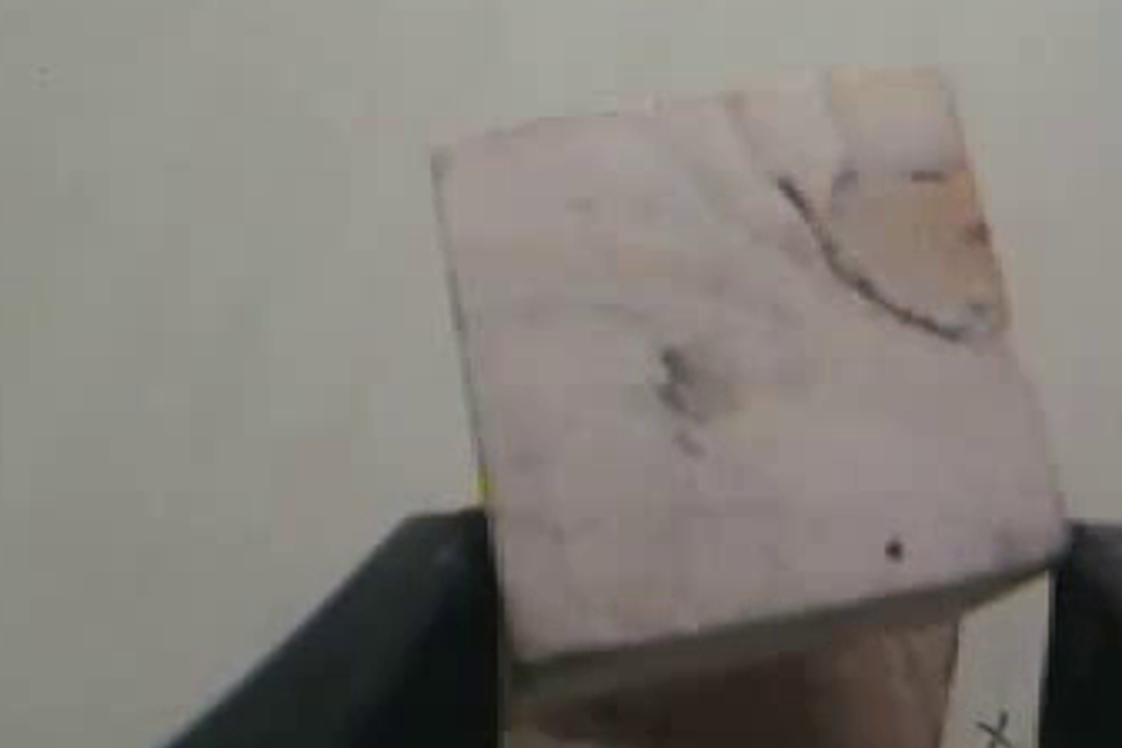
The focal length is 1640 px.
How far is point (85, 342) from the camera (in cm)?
35.6
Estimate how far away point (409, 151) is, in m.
0.376
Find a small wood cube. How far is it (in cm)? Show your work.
Position in the image: (759, 429)
Edge pixels: (475, 425), (1006, 319)
Apparent size = sqrt((1006 - 475)^2 + (425 - 319)^2) = 541 px
Real size ≈ 3.8 cm
Depth = focal length * real size / apparent size = 1640 * 3.8 / 541 = 11.5 cm
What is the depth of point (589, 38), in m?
0.389
